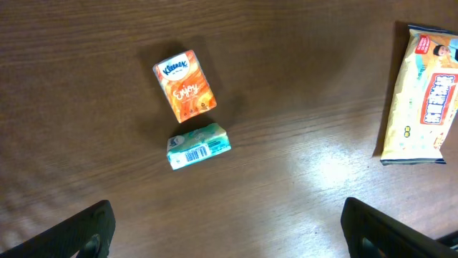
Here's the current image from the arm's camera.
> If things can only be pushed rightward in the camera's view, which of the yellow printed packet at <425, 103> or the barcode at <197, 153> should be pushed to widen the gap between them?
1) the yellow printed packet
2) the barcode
1
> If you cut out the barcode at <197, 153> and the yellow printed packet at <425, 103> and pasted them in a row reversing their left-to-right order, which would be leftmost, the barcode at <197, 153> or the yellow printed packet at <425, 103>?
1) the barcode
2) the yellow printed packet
2
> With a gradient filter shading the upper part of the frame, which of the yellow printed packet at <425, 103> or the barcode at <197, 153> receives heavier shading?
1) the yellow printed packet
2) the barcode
1
